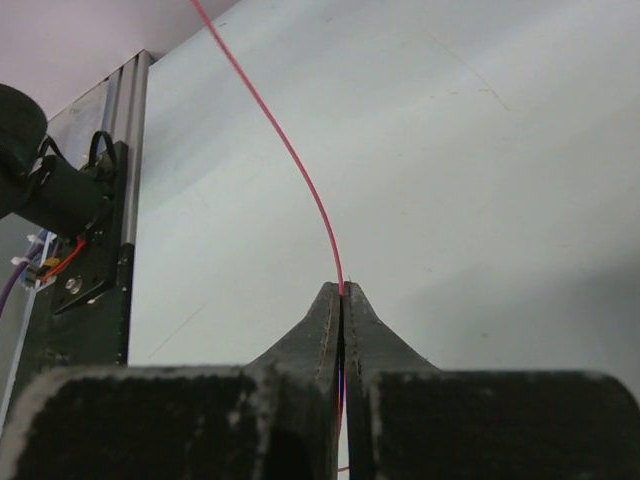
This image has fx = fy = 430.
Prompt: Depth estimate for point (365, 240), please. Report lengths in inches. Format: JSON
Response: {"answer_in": 10.4}

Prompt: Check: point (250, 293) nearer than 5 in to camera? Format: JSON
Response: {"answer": false}

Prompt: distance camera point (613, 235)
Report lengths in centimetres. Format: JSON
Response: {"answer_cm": 19.2}

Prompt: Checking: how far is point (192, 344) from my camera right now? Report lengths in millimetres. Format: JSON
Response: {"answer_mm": 295}

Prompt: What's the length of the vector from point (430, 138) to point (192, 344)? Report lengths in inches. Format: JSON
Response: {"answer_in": 8.3}

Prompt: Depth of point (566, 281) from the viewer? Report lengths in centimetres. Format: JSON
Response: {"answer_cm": 19.3}

